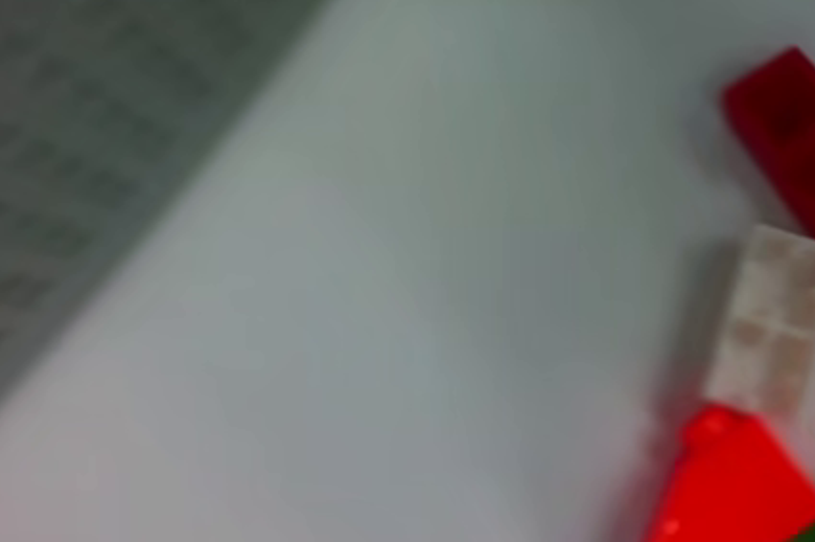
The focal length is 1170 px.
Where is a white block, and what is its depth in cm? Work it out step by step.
Position in the image: (789, 274)
Endpoints: (746, 411), (802, 238)
Apparent size = sqrt((802 - 746)^2 + (411 - 238)^2) = 182 px
Physical size: about 3.2 cm
Depth = focal length * physical size / apparent size = 1170 * 3.2 / 182 = 20.6 cm
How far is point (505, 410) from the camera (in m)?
0.216
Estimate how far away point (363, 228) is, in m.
0.221
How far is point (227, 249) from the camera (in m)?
0.222
